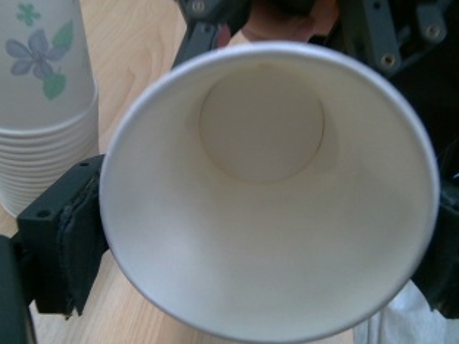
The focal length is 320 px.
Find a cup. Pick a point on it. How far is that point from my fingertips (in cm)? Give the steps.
Where the fingertips would meet: at (236, 189), depth ≈ 11.4 cm
Cup: at (269, 178), depth ≈ 14.4 cm
Ahead = object depth - fingertip depth = 14.4 - 11.4 = 3.0 cm
Right of the fingertips ≈ 1.8 cm
Down from the fingertips ≈ -0.3 cm
Straight-line distance = √(ahead² + right² + down²) = √(3.0² + 1.8² + (-0.3)²) = 3.5 cm
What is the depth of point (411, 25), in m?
0.122
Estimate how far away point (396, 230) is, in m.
0.075
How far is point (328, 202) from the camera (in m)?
0.101
